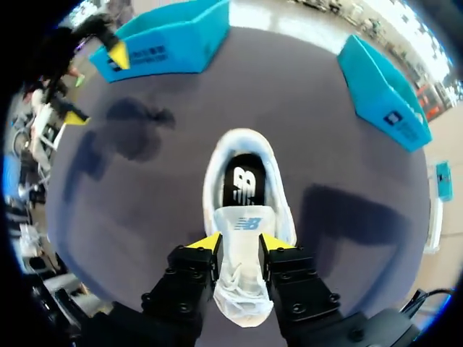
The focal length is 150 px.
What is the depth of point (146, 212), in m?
0.229
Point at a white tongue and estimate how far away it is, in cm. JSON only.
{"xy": [240, 223], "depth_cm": 13.7}
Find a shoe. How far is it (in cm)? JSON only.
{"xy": [230, 212], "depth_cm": 14.0}
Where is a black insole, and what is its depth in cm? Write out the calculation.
Location: (244, 171)
Opposite edges: (224, 180), (265, 180)
Span in pixels = 265 - 224 = 41 px
Real span ≈ 4.4 cm
Distance = focal length * real span / span in pixels = 150 * 4.4 / 41 = 16.1 cm
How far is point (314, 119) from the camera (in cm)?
28.2
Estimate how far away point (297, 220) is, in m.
0.243
